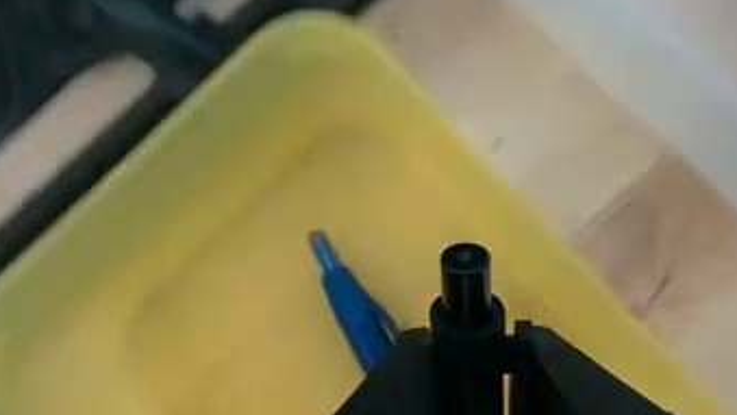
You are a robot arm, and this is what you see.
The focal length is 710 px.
how far away is the surface at <168, 403> from the camera in this shot
Answer in cm. Return JSON. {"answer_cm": 21.4}
how far away is the blue pen at <355, 309> from the camera in this shot
Answer in cm. Return JSON. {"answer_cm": 20.6}
how far away is the slim black pen at <464, 385> from the camera in this shot
Answer in cm. Return JSON. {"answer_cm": 9.6}
